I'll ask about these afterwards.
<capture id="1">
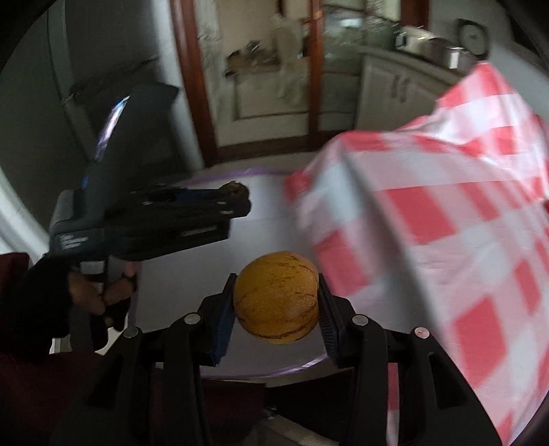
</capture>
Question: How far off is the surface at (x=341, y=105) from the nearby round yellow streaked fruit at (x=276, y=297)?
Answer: About 154.2 centimeters.

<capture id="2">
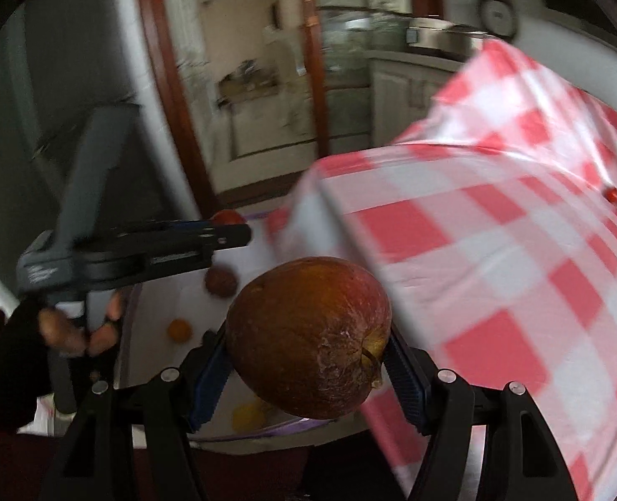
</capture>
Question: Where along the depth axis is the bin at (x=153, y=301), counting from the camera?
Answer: About 35.0 centimeters.

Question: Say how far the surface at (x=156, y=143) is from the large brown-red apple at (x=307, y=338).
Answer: About 133.6 centimeters.

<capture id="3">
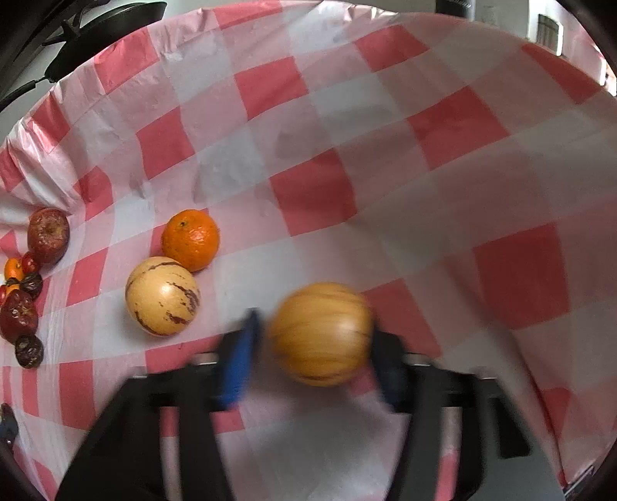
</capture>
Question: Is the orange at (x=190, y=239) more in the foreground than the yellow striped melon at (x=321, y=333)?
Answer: No.

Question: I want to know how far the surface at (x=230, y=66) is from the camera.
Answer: About 14.7 centimeters.

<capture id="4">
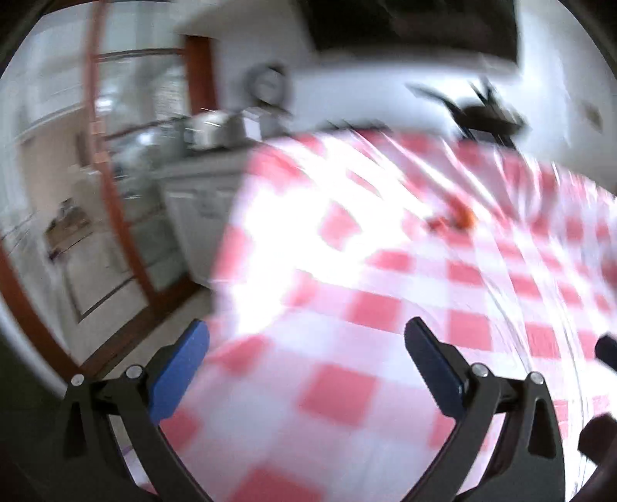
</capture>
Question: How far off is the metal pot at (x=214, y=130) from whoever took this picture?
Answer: About 95.6 centimeters.

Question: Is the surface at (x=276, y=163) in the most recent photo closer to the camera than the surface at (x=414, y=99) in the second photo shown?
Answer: Yes.

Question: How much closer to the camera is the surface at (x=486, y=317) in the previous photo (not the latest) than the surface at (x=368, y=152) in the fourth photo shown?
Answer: 34.3 centimeters.

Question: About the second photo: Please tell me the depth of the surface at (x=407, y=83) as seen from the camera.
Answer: About 84.5 centimeters.

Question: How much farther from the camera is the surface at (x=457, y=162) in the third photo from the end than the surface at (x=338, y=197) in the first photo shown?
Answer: 5.7 centimeters.

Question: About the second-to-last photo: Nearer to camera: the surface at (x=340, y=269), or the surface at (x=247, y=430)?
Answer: The surface at (x=247, y=430).

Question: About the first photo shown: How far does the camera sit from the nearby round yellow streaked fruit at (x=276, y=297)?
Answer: About 9.2 centimeters.

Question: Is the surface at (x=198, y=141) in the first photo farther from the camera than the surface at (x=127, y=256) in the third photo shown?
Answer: Yes.

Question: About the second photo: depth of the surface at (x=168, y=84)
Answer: About 90.8 centimeters.

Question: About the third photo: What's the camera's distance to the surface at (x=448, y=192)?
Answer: About 11.9 centimeters.

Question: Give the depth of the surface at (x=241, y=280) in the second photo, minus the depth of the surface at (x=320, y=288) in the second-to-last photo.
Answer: 34.9 centimeters.

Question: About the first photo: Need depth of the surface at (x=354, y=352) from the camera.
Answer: About 6.3 centimeters.

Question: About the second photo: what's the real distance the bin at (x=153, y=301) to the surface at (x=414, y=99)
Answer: About 109.2 centimeters.

